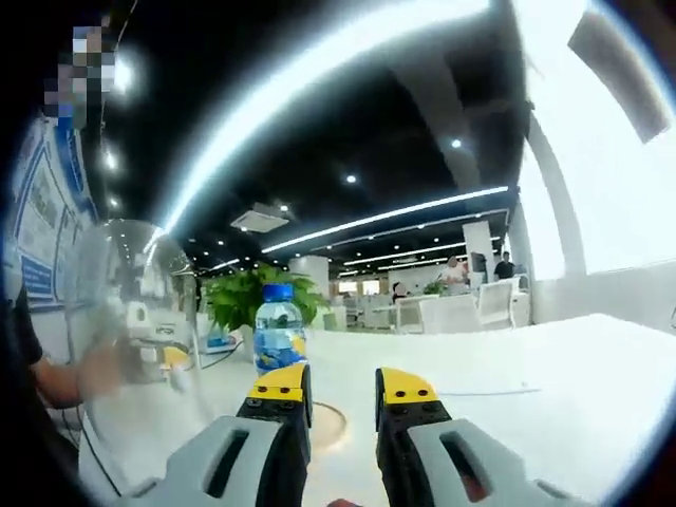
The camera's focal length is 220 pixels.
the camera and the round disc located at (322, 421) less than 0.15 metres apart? No
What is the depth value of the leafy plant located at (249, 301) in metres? 0.56 metres
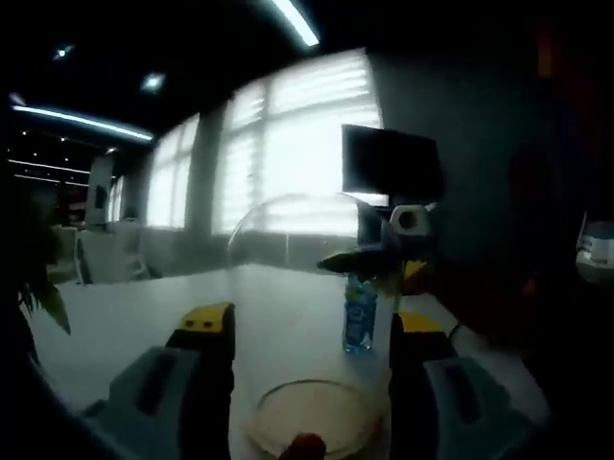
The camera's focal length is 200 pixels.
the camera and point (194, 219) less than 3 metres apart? Yes
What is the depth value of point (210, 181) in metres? 2.07 metres
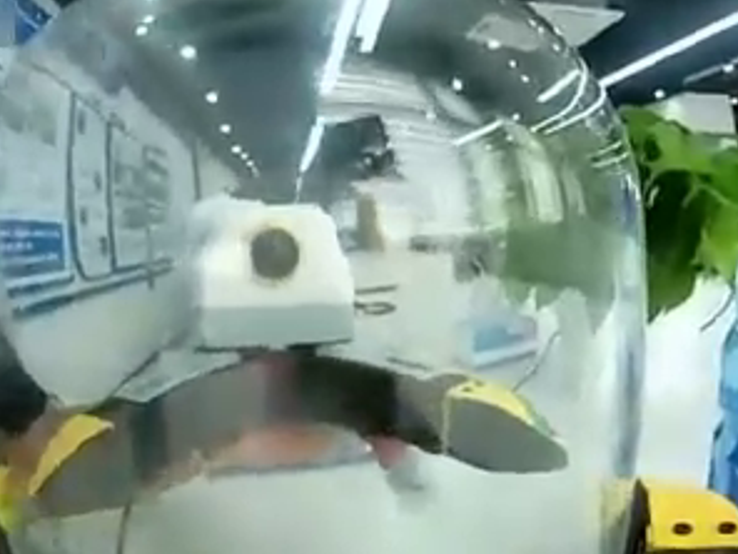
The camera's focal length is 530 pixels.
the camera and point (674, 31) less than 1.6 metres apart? No
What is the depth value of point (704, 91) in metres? 4.83 metres
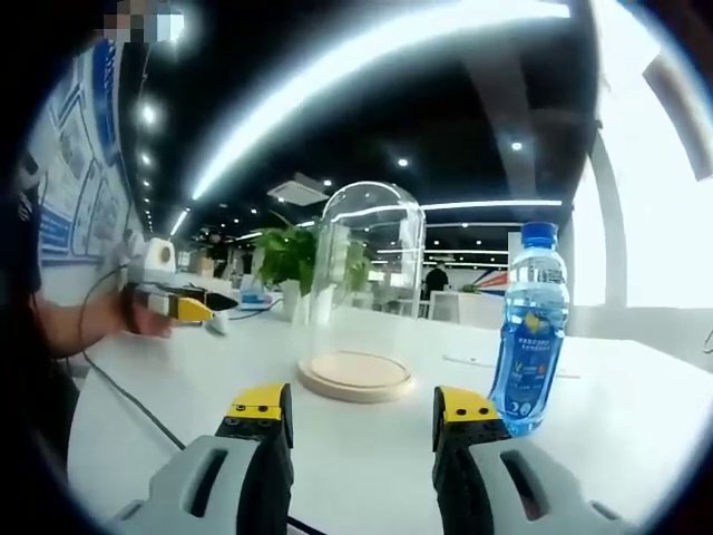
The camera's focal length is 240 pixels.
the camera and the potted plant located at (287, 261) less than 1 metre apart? Yes
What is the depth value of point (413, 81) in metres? 1.71 metres
